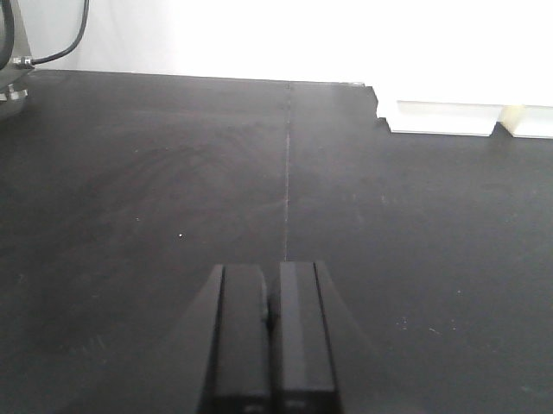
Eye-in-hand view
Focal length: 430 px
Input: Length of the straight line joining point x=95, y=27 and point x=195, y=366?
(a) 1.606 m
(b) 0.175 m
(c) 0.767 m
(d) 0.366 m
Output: (c)
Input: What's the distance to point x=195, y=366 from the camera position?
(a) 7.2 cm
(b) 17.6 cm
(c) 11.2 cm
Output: (a)
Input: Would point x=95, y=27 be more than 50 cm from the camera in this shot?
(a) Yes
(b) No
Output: (a)
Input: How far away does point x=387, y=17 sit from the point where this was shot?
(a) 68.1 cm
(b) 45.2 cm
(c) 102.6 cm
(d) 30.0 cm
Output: (a)
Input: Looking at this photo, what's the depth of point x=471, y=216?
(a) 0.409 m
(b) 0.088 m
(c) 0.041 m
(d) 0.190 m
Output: (a)
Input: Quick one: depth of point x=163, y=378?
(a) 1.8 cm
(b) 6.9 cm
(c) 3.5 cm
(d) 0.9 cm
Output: (b)
